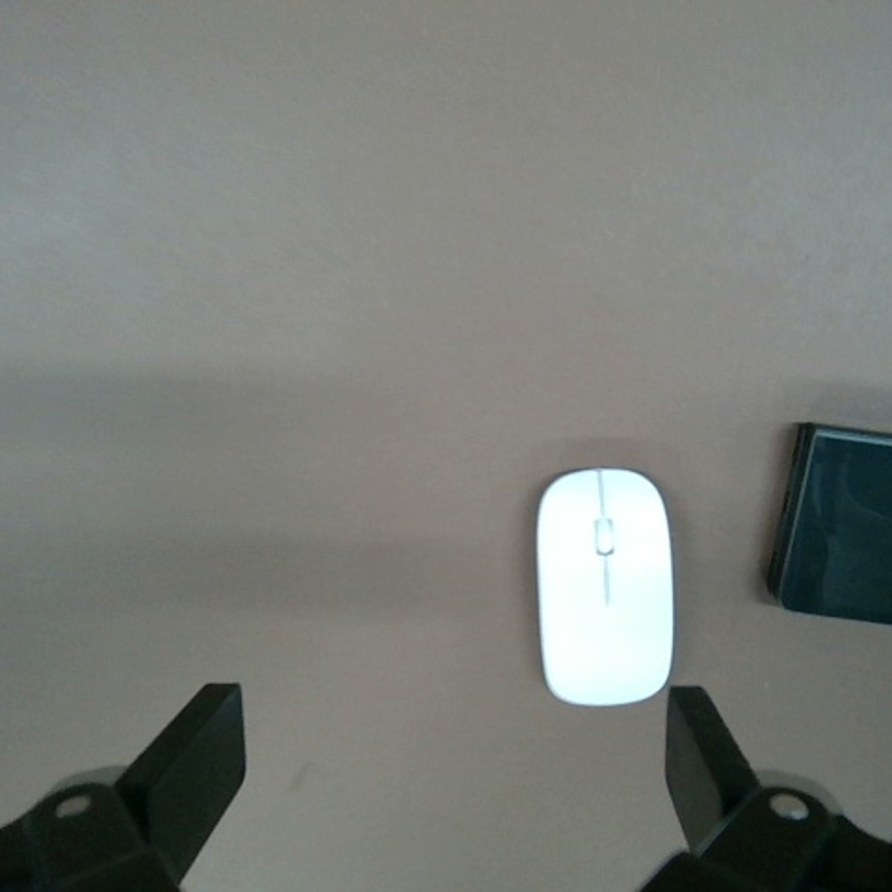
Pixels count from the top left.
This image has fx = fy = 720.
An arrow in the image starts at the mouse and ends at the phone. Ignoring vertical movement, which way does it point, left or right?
right
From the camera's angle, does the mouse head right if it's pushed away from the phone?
no
